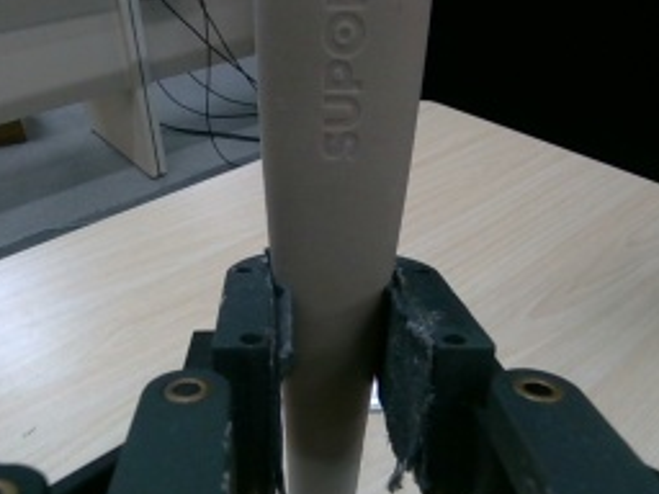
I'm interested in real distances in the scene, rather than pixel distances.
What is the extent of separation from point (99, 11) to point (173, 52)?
0.239 m

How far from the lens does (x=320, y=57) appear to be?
74 mm

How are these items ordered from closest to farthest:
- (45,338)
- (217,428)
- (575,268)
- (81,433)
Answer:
(217,428), (81,433), (45,338), (575,268)

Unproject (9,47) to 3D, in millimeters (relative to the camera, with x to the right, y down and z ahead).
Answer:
(-782, -488, 1310)

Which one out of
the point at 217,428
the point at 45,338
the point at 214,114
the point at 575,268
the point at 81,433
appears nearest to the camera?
the point at 217,428

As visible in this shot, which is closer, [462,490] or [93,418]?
[462,490]

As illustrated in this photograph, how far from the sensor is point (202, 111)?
2.114m

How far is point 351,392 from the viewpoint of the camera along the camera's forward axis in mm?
109

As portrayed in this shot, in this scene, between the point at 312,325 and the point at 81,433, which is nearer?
the point at 312,325

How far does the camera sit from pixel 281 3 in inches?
2.80

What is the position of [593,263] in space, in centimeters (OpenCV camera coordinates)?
(23.1, 1.5, 51.1)

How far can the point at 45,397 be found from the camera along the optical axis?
36.3 centimetres

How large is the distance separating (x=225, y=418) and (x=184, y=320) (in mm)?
380

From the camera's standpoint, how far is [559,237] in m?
0.541

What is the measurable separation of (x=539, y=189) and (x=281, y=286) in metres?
0.573

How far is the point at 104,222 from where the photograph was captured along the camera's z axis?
53.6 cm

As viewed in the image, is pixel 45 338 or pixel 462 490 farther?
pixel 45 338

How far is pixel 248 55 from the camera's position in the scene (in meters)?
1.767

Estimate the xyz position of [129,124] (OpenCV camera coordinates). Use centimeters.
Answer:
(-63.2, -38.7, 173.2)

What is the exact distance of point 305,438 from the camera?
4.62 inches

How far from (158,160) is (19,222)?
0.451 metres

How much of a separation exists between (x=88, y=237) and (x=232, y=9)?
4.387ft

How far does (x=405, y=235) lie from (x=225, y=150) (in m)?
1.469
